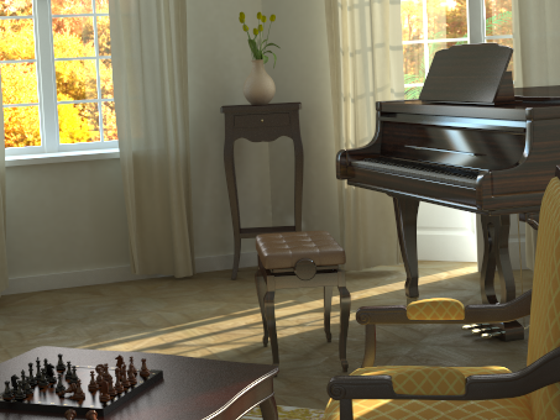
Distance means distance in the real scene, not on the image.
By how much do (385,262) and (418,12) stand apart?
1677 millimetres

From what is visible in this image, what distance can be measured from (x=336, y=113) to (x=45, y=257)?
2105 millimetres

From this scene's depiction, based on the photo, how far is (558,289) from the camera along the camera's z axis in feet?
7.90

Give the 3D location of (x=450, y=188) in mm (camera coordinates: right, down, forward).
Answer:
(744, -96, 4797)

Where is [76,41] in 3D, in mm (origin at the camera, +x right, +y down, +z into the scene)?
(-1372, -1135, 7302)

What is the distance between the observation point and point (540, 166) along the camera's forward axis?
4.55 meters

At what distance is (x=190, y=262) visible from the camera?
7.20 m

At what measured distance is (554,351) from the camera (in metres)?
2.39

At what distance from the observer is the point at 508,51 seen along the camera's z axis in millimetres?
4924

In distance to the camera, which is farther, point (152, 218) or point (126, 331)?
point (152, 218)

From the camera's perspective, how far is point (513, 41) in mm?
6552

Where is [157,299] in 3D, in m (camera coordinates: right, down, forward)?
(-0.74, 0.54, 6.65)

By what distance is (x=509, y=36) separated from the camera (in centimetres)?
684

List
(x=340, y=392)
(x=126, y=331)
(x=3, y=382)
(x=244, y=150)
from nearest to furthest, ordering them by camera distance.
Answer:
1. (x=340, y=392)
2. (x=3, y=382)
3. (x=126, y=331)
4. (x=244, y=150)

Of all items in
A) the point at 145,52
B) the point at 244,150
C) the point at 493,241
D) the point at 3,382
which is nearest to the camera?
the point at 3,382

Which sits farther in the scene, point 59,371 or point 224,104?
point 224,104

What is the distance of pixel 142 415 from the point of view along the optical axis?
2913mm

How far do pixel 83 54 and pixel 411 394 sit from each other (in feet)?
17.6

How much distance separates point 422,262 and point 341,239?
2.02ft

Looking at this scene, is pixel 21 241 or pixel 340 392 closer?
pixel 340 392

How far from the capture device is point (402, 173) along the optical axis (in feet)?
17.3

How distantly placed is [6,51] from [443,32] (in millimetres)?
2887

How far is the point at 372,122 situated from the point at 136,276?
1856mm
